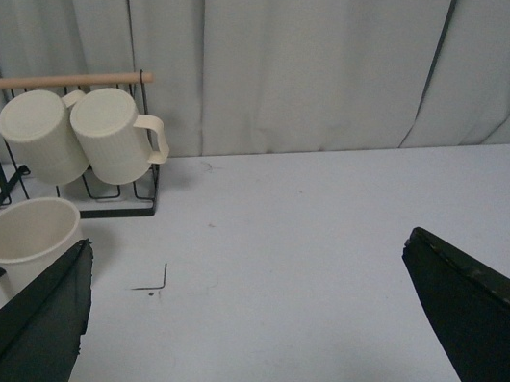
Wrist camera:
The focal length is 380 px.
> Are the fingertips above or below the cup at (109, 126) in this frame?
The fingertips appear below the cup at (109, 126) in the frame.
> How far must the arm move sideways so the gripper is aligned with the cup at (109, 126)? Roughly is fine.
Just about 11 centimeters to the left.
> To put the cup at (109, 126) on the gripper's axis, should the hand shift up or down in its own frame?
Move down.
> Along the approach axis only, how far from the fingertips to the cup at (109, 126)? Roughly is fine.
30 centimeters along the approach axis.
